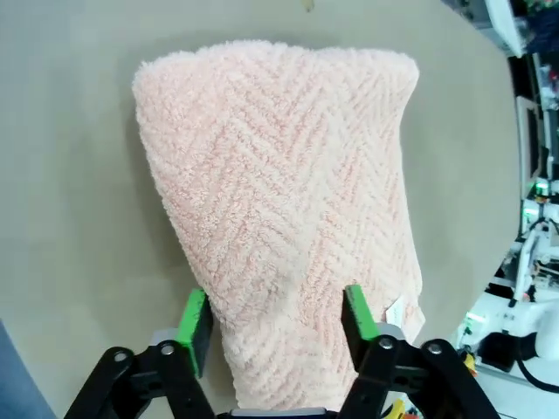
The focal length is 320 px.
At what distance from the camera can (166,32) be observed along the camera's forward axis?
0.16 m

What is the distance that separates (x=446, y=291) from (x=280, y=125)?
44.0 centimetres

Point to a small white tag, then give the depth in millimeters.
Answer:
(395, 311), 236 millimeters

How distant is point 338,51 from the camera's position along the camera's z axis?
0.555ft

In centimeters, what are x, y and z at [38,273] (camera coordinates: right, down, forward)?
(-12.8, 3.1, 13.3)

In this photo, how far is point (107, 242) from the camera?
157mm

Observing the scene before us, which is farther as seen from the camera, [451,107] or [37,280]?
[451,107]

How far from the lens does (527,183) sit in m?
1.50

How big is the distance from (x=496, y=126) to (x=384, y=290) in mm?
620

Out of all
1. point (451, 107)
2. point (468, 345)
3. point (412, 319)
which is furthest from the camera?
point (468, 345)

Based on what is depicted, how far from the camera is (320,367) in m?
0.19

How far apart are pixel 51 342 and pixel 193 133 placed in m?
0.14

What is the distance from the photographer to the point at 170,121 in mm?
127

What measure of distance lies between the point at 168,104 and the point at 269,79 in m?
0.05

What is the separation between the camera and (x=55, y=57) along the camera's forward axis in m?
0.12

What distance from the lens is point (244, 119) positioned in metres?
0.14

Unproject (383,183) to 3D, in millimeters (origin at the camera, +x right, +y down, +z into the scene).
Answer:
(75, -22, 218)

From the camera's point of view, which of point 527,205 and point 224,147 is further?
point 527,205
